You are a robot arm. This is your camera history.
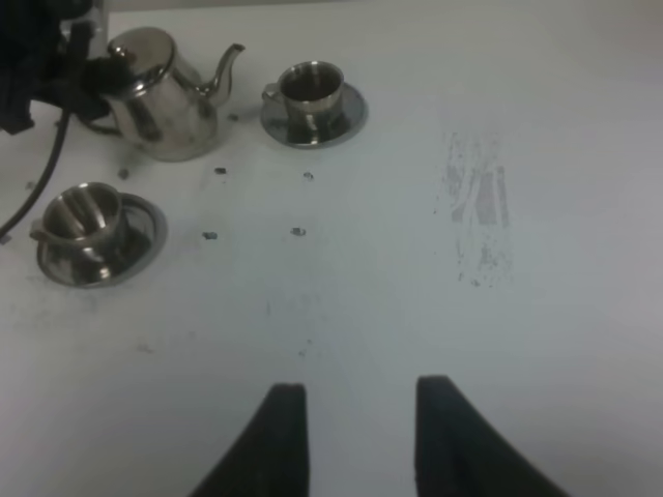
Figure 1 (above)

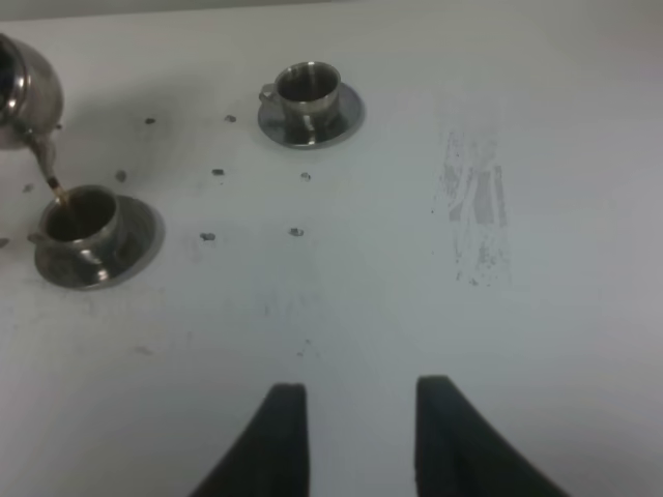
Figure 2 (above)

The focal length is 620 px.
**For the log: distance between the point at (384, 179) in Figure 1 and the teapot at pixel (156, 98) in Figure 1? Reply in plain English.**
A straight line from the point at (384, 179) in Figure 1 to the teapot at pixel (156, 98) in Figure 1 would be 191 mm long.

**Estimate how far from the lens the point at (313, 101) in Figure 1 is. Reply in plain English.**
Relative to the camera, the point at (313, 101) in Figure 1 sits at a depth of 528 mm.

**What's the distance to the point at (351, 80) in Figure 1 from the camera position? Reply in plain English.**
The z-distance from the camera to the point at (351, 80) in Figure 1 is 610 mm.

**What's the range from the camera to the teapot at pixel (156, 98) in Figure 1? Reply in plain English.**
The teapot at pixel (156, 98) in Figure 1 appears at a camera distance of 487 mm.

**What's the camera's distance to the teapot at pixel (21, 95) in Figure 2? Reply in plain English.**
From the lens, the teapot at pixel (21, 95) in Figure 2 is about 388 mm away.

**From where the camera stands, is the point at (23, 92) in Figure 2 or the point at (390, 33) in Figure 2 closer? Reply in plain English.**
Of the point at (23, 92) in Figure 2 and the point at (390, 33) in Figure 2, the lower depth value goes to the point at (23, 92) in Figure 2.

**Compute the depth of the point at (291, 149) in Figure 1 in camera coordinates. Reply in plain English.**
Judging by eye, the point at (291, 149) in Figure 1 is 552 mm from the camera.

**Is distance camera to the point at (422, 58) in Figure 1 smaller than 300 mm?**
No.

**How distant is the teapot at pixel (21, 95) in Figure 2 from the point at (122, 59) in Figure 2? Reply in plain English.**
The vector from the point at (122, 59) in Figure 2 to the teapot at pixel (21, 95) in Figure 2 has a length of 303 mm.

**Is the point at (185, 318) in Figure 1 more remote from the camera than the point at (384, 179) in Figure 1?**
No.

